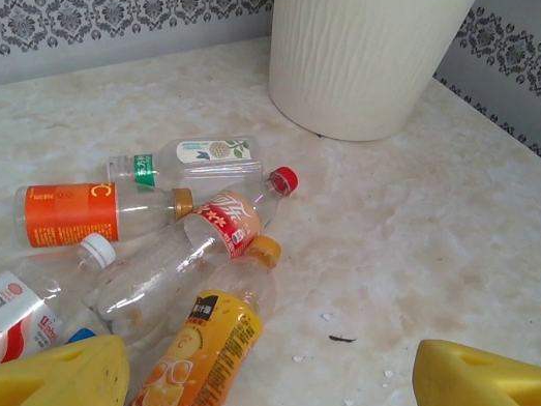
Q: In a copy of this image mirrored top-to-bottom, is the orange-label bottle at (x=64, y=211) to the right or left of the red cap at (x=282, y=177)?
A: left
Q: If a bug swapped left and right in a detector, which object would it wrongly call the left one, the red cap at (x=282, y=177) or the orange-label bottle at (x=64, y=211)?
A: the red cap
